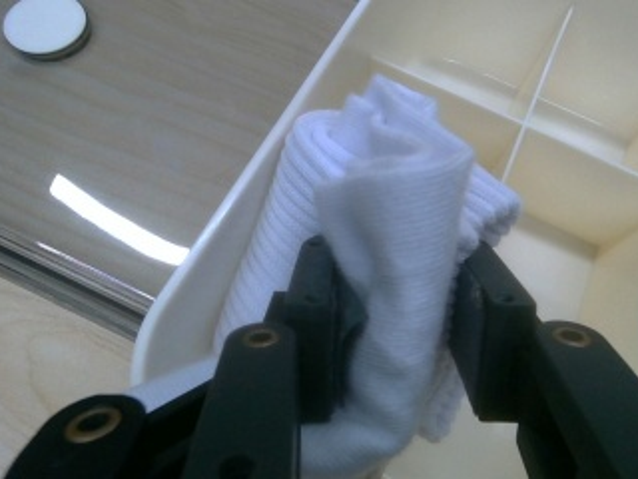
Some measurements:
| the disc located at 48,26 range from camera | 21 centimeters. |
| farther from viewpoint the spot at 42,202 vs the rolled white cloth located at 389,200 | The spot at 42,202. |
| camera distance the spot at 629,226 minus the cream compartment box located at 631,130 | -3 centimeters. |
